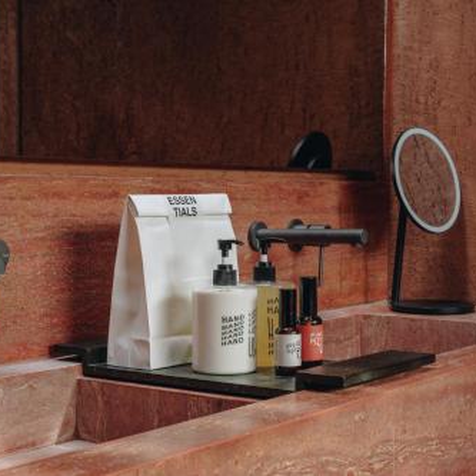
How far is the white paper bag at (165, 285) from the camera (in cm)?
203.8
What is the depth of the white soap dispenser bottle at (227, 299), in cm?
197.4
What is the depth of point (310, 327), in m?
2.001
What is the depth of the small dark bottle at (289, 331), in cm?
197.7
